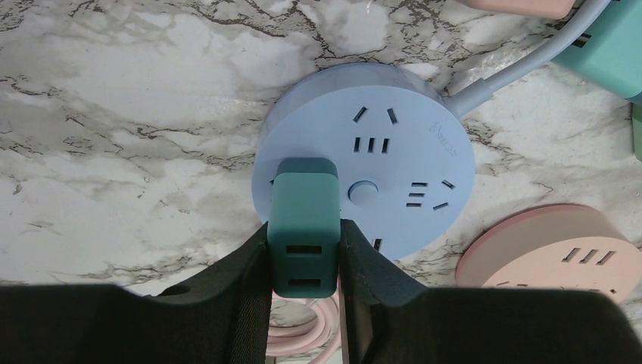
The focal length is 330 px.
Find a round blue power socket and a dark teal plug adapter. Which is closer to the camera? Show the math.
Round blue power socket: pixel (394, 163), depth ~ 14.9 cm
Dark teal plug adapter: pixel (304, 227), depth ~ 11.5 cm
Compare the depths: 11.5 < 14.9
Closer to the camera: dark teal plug adapter
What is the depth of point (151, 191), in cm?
19.0
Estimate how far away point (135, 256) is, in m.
0.222
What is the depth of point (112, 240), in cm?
21.2
